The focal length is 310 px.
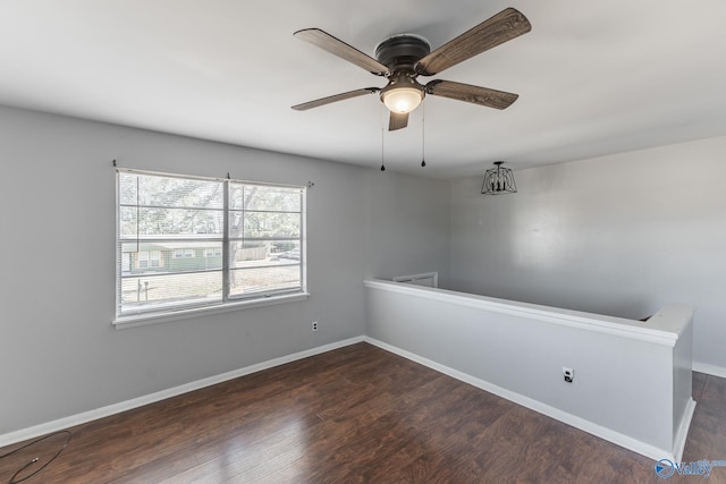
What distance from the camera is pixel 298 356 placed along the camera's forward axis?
3.75 m

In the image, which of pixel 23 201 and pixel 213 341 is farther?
pixel 213 341

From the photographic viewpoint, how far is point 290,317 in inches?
145

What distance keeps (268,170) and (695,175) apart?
453 cm

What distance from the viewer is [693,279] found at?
3318mm

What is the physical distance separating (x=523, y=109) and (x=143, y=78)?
2.57 m

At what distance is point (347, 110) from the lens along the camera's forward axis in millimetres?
2373

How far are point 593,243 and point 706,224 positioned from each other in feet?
3.18

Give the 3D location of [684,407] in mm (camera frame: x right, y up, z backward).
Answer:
(2489, -1282, -2436)

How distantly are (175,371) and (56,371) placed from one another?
0.83m

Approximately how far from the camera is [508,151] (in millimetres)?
3592

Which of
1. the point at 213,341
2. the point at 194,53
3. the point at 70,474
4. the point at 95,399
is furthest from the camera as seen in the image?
the point at 213,341

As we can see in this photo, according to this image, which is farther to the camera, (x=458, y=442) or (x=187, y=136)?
(x=187, y=136)

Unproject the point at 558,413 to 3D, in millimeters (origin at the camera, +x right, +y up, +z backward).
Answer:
(1574, -1378, -2531)

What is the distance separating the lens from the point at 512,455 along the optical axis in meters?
2.13

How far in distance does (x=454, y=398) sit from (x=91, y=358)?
310 cm

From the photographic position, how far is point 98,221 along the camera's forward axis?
2.58 m

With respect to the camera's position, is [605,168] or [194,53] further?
[605,168]

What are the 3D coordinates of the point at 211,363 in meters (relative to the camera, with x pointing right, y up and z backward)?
(-1.52, -1.21, -3.15)

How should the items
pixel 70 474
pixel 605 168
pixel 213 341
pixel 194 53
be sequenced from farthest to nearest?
1. pixel 605 168
2. pixel 213 341
3. pixel 70 474
4. pixel 194 53

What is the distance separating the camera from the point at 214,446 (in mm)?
2246

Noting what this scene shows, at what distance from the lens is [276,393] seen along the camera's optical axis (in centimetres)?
296

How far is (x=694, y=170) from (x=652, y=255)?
96cm
